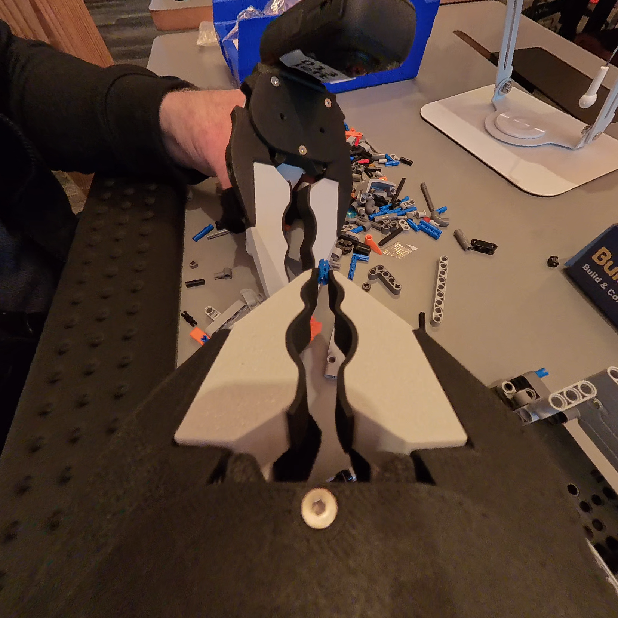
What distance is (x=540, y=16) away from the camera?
193.8cm

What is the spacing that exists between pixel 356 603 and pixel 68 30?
86.0cm

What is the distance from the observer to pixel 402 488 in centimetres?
5.2

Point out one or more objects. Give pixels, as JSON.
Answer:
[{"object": "short blue pin", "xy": [322, 270]}]

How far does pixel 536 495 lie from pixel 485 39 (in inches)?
30.58

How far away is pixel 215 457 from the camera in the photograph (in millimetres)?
62

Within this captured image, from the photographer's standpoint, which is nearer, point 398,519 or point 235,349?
point 398,519

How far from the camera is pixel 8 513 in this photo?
177 mm

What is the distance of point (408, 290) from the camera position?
25.9 centimetres

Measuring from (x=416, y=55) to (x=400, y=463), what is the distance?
1.894ft

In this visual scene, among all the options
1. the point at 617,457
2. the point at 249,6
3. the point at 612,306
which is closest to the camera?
the point at 617,457

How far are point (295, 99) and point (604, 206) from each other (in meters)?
0.333

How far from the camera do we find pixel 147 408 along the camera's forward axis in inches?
2.85

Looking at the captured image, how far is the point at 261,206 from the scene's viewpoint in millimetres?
194

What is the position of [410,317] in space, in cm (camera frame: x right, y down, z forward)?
(8.5, 0.7, 24.6)

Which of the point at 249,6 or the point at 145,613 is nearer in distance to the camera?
the point at 145,613

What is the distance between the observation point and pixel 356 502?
0.167ft

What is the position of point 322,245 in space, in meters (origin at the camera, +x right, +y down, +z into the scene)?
(0.011, -0.046, 0.219)
